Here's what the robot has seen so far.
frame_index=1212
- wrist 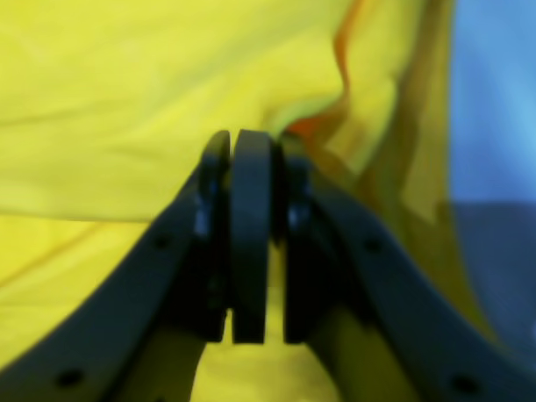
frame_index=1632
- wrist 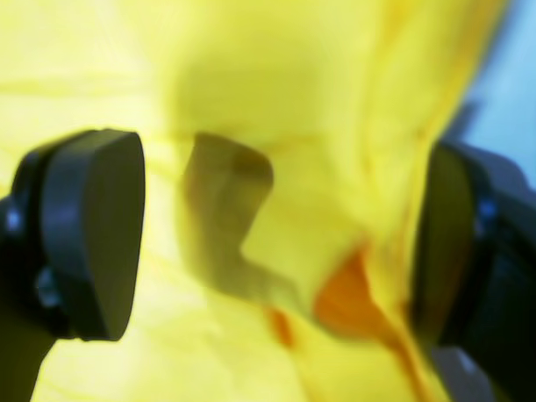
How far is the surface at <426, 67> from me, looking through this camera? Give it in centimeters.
10.3 centimetres
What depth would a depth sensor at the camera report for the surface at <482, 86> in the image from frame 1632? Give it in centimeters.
9.9 centimetres
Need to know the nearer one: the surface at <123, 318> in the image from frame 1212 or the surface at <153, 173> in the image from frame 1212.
the surface at <123, 318> in the image from frame 1212
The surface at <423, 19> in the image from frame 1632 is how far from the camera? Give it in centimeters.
10.1 centimetres
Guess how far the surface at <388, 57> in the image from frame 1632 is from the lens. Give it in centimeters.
10.7 centimetres
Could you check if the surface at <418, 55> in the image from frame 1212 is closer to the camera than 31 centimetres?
yes
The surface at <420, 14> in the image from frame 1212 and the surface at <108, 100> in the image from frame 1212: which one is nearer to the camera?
the surface at <420, 14> in the image from frame 1212
